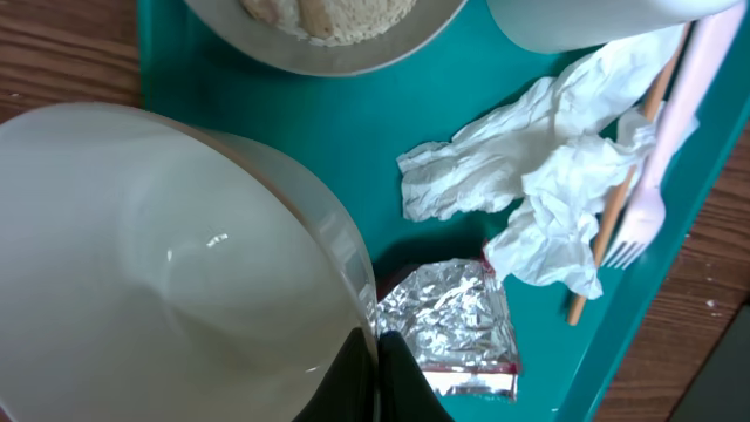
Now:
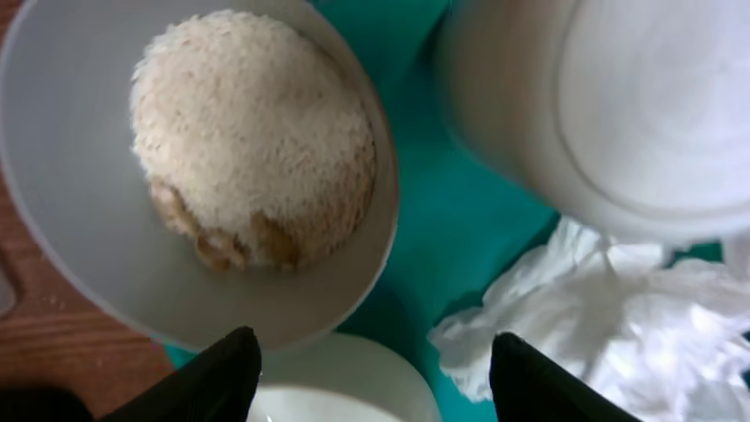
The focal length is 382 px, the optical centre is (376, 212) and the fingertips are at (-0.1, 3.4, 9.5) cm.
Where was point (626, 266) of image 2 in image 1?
[562, 130]
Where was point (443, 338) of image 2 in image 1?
[411, 161]
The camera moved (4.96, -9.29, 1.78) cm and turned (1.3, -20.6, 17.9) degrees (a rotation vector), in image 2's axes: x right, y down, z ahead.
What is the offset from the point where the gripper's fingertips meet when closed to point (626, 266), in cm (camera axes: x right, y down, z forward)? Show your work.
Same point in image 1: (562, 130)
Lens distortion: small
Corrected for the turn = (562, 130) rotated by (-1.3, 20.6, -17.9) degrees = (725, 24)
Disparity in y = 24 − 266 = -242 px
Pixels from centre = 24 − 212 = -188 px
Depth = (focal length × move down − pixels from centre × move ahead) / disparity = (382 × (-9.29) − (-188) × 1.78) / (-242) = (-3548.78 − (-334.64)) / (-242) = -3214.14 / (-242) = 13.3 cm
Right of the camera = (x − centre x) × depth / focal length = (626 − 376) × 13.3 / 382 = 8.7 cm
Down from the camera = (y − centre y) × depth / focal length = (266 − 212) × 13.3 / 382 = 1.9 cm
From the fingertips = (right, down, depth) − fingertips = (8.7, 1.9, 13.3) − (-0.1, 3.4, 9.5) = (8.8, -1.5, 3.8) cm
Between the fingers? no
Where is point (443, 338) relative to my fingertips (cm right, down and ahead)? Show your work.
Same point in image 1: (411, 161)
Lens distortion: small
Corrected for the turn = (411, 161) rotated by (-1.3, 20.6, -17.9) degrees = (539, 133)
Disparity in y = 133 − 338 = -205 px
Pixels from centre = 133 − 212 = -79 px
Depth = (focal length × move down − pixels from centre × move ahead) / disparity = (382 × (-9.29) − (-79) × 1.78) / (-205) = (-3548.78 − (-140.62)) / (-205) = -3408.16 / (-205) = 16.6 cm
Right of the camera = (x − centre x) × depth / focal length = (443 − 376) × 16.6 / 382 = 2.9 cm
Down from the camera = (y − centre y) × depth / focal length = (338 − 212) × 16.6 / 382 = 5.5 cm
From the fingertips = (right, down, depth) − fingertips = (2.9, 5.5, 16.6) − (-0.1, 3.4, 9.5) = (3.0, 2.1, 7.1) cm
Between the fingers? no
